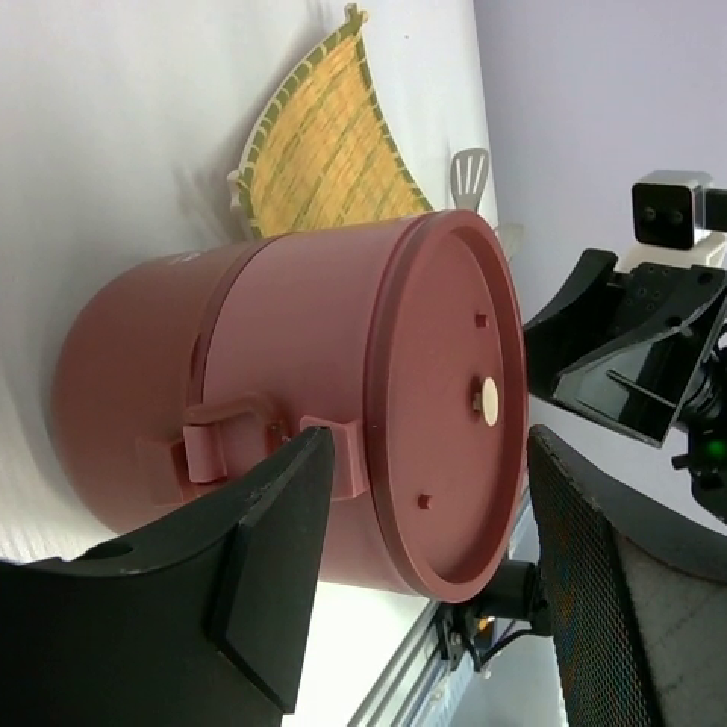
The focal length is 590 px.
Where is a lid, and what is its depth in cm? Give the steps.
Pixel: (446, 371)
Edge pixels: (446, 212), (446, 599)
Apparent size = 599 − 212 = 387 px
Actual size ≈ 13.2 cm
Distance from the camera = focal length × actual size / apparent size = 590 × 13.2 / 387 = 20.1 cm
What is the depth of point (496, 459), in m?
0.272
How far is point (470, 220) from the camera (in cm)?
21.9
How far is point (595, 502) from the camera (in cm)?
9.4
